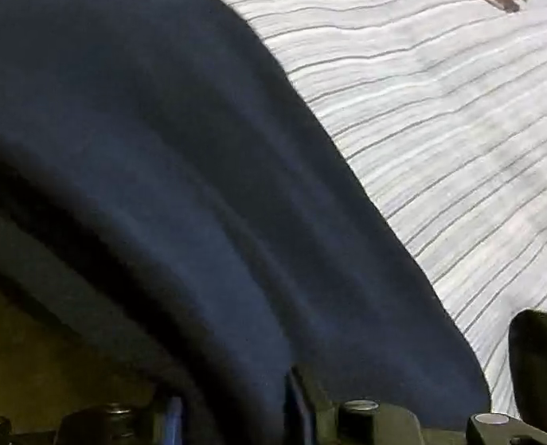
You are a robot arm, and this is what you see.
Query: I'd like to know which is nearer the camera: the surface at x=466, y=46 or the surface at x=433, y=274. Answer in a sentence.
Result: Comparing how far the surface at x=466, y=46 and the surface at x=433, y=274 are from the camera, the nearer is the surface at x=433, y=274.
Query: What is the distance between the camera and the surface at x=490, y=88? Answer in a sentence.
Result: Looking through the camera, the surface at x=490, y=88 is about 458 millimeters away.
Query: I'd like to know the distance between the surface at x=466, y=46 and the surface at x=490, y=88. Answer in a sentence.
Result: In the real scene, the surface at x=466, y=46 and the surface at x=490, y=88 are separated by 44 millimeters, point to point.
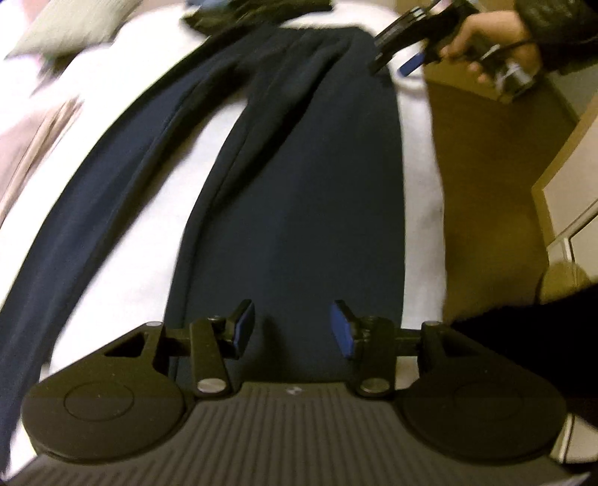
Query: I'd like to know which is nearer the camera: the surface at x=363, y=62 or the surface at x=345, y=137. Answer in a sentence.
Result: Comparing how far the surface at x=363, y=62 and the surface at x=345, y=137 are from the camera, the nearer is the surface at x=345, y=137.
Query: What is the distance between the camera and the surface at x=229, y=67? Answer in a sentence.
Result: Looking through the camera, the surface at x=229, y=67 is about 255 millimeters away.
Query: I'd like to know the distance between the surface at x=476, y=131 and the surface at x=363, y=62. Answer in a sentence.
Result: In the real scene, the surface at x=476, y=131 and the surface at x=363, y=62 are separated by 1162 millimeters, point to point.
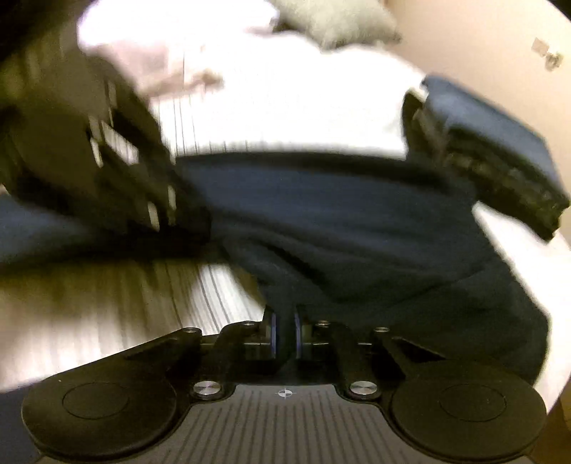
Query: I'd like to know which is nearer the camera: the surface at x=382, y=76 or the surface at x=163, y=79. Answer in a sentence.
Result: Comparing how far the surface at x=382, y=76 and the surface at x=163, y=79 are from the camera, the nearer is the surface at x=163, y=79.
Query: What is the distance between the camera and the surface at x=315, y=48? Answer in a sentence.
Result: Looking through the camera, the surface at x=315, y=48 is about 546 millimeters away.
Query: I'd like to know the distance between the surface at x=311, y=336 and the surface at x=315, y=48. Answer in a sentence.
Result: In the real scene, the surface at x=311, y=336 and the surface at x=315, y=48 are separated by 726 millimeters, point to point.
